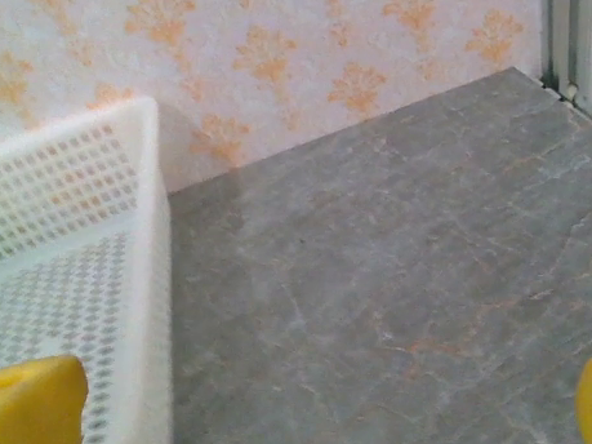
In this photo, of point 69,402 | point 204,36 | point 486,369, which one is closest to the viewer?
point 69,402

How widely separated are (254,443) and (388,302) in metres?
0.117

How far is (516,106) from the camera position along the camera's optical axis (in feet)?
1.436

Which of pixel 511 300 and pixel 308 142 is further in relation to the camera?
pixel 308 142

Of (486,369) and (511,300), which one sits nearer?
(486,369)

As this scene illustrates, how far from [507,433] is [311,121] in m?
0.329

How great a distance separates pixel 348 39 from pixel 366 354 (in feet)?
0.929

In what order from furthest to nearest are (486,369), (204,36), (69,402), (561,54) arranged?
(561,54), (204,36), (486,369), (69,402)

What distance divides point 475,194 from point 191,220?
0.819 ft

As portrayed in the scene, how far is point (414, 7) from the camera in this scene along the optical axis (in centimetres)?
43.9

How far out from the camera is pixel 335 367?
311mm

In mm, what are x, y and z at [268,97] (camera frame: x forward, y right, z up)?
(471, -25, 117)

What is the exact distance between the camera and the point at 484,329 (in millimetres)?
295

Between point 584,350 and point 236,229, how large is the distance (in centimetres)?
27.6

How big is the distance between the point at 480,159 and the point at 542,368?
18.9 cm

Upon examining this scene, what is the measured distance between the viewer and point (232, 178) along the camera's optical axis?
1.626 ft

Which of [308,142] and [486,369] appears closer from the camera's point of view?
[486,369]

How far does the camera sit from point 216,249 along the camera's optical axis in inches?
16.75

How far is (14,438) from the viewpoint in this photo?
7.9 centimetres

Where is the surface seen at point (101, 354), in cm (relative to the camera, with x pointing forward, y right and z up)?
(37.2, -13.7, -9.3)

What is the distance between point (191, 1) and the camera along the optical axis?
410 millimetres

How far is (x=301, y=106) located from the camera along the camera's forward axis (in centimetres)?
48.2

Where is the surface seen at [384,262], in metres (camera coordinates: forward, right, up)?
(0.357, 0.064, -0.029)
